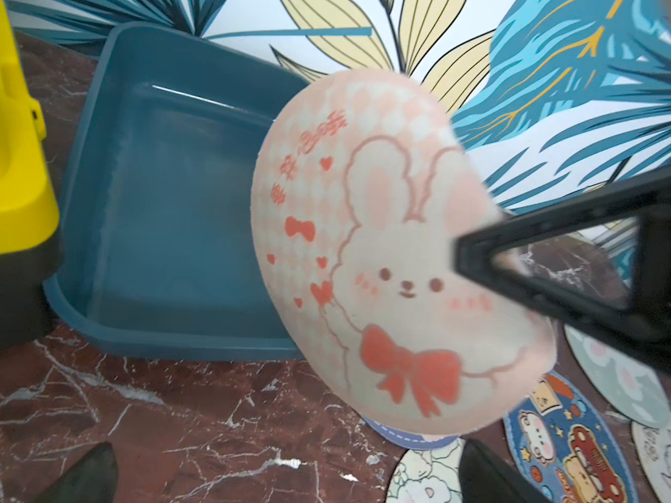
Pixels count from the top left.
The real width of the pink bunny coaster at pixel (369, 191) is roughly 12.8 centimetres.
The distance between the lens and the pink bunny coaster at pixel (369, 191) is 16.6 centimetres.
